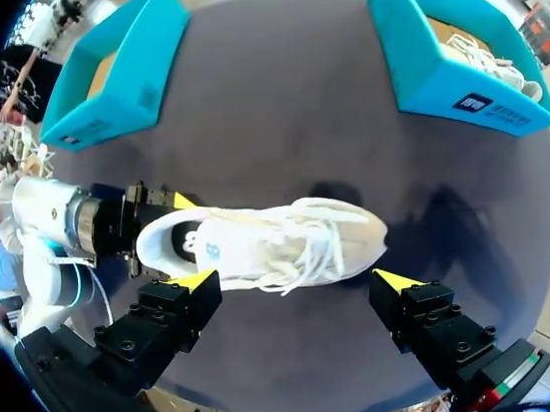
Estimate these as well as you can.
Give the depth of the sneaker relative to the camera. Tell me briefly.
The sneaker sits about 194 mm away.
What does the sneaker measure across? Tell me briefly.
Somewhere near 79 mm.
